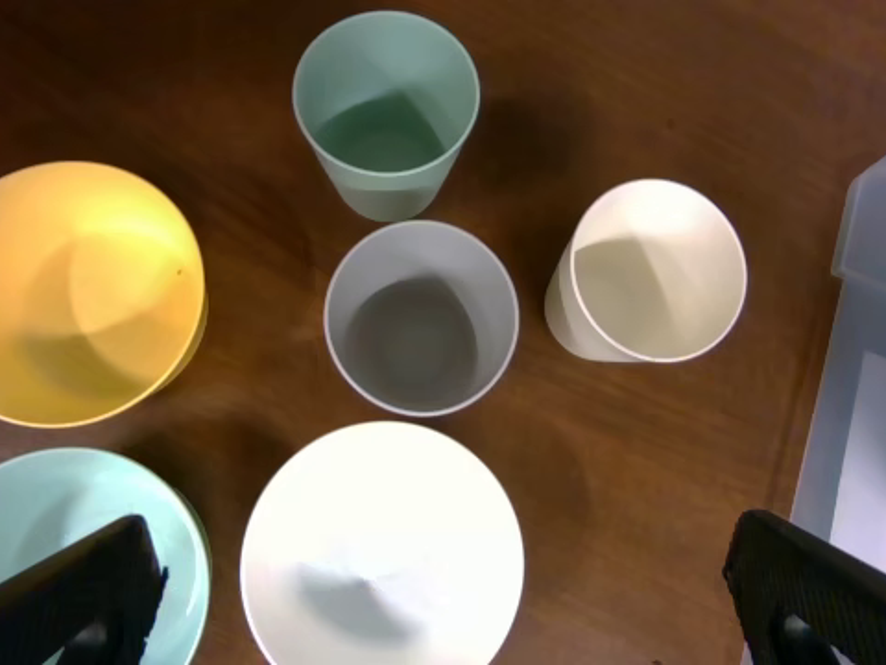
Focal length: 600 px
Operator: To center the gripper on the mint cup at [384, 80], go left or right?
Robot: Left, that's it.
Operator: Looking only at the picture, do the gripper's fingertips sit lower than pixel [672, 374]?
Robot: Yes.
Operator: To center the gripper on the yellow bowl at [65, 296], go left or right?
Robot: Left, that's it.
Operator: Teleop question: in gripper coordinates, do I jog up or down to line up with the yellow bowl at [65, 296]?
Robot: It's down.
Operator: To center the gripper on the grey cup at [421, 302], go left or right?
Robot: Left, that's it.
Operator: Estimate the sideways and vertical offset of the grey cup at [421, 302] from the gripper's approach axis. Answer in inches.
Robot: Aligning the claw with the grey cup at [421, 302] in the gripper frame takes 0.6 in left and 2.0 in down.
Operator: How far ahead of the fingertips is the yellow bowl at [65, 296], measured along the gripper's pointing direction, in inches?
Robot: 8.2 in forward.
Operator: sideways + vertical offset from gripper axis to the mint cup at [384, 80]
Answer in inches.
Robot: The gripper should go 1.2 in left and 2.2 in up.
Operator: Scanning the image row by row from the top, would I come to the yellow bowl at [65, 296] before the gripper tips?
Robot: Yes.
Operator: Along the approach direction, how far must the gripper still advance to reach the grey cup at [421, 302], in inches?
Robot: 8.5 in ahead.
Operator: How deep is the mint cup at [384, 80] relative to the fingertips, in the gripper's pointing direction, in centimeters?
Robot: 24.4 cm from the fingertips.
